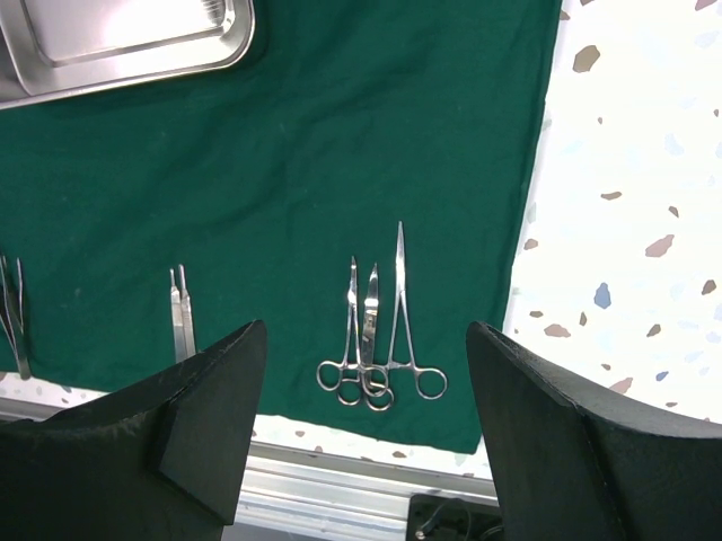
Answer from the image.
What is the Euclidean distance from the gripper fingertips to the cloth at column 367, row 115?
0.226 m in a straight line.
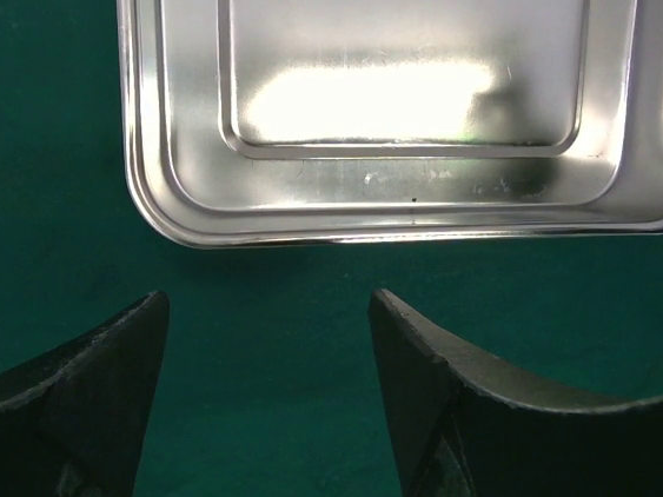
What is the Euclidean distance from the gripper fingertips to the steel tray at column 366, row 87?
0.113 m in a straight line.
